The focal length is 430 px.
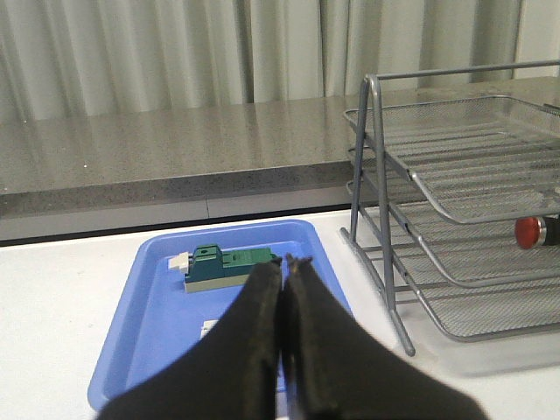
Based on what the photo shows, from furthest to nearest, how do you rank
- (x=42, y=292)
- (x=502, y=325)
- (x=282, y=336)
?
(x=42, y=292)
(x=502, y=325)
(x=282, y=336)

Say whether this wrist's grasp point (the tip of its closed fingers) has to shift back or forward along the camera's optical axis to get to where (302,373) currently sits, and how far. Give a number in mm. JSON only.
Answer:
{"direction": "back", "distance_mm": 36}

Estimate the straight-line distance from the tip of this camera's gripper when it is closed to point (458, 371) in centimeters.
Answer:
38.2

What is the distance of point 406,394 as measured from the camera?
57 millimetres

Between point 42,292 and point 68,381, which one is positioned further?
point 42,292

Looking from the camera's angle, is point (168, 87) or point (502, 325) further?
point (168, 87)

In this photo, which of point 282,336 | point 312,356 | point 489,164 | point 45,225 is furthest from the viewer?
point 45,225

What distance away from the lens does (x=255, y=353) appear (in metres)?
0.07

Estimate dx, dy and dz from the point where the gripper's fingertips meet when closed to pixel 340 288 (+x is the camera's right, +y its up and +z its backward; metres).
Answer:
(0.073, -0.082, -0.400)

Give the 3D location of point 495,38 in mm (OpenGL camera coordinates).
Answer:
(618, 441, -1251)

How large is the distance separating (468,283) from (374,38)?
99.2 cm

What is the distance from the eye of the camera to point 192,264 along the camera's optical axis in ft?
1.81

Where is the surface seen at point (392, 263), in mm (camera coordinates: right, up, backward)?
(127, -81, -491)

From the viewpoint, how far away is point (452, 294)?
0.51 metres

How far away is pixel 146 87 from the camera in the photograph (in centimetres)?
113.7

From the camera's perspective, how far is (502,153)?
0.54 m

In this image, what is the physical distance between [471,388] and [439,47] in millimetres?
1099

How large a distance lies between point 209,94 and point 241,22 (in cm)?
20.9

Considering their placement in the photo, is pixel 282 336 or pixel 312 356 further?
pixel 282 336

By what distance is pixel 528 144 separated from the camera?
56.8 centimetres

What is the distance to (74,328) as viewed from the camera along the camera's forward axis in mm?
521

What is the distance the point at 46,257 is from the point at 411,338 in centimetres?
54.8

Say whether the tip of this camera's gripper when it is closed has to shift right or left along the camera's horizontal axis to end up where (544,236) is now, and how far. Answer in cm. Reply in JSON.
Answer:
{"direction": "right", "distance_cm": 24.4}

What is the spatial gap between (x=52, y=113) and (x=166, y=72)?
13.41 inches

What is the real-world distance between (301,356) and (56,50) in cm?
128.6

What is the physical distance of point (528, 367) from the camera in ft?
1.38

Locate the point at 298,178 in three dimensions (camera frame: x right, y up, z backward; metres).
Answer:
(0.031, 0.023, -0.730)
